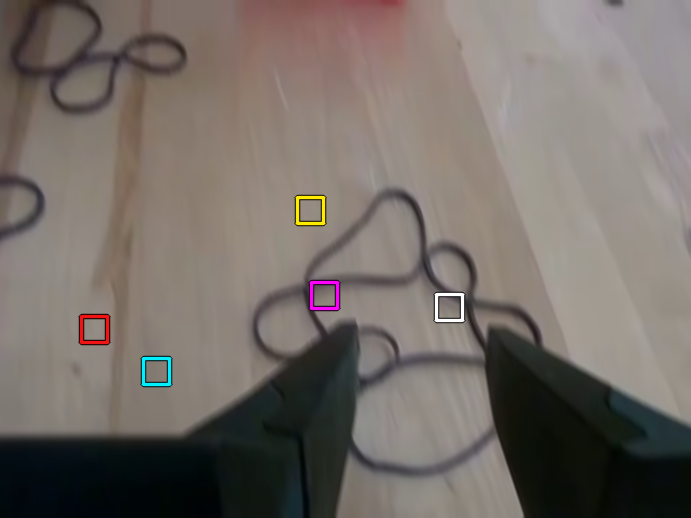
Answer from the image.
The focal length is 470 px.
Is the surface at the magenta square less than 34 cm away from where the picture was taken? Yep
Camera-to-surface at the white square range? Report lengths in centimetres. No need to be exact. Looking through the camera, the surface at the white square is about 21 cm away.
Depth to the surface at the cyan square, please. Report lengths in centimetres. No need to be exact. The surface at the cyan square is at a depth of 18 cm.
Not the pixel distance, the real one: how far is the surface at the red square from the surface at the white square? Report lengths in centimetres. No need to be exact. The Euclidean distance from the surface at the red square to the surface at the white square measures 14 cm.
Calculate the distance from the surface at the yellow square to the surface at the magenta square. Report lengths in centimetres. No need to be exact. Between the surface at the yellow square and the surface at the magenta square, the distance is 4 cm.
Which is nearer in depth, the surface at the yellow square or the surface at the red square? Of the two, the surface at the yellow square and the surface at the red square, the one nearest the camera is the surface at the red square.
